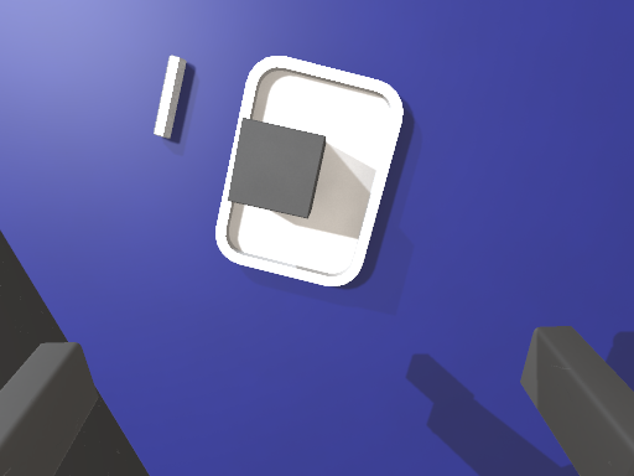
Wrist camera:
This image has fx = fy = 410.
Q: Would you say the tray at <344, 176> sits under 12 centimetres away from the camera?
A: No
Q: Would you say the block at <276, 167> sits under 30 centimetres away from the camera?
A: Yes
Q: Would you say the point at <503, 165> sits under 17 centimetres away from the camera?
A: No
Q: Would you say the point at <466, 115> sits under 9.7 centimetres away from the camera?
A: No
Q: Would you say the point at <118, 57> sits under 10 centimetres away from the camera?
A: No
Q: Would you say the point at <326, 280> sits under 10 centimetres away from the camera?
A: No
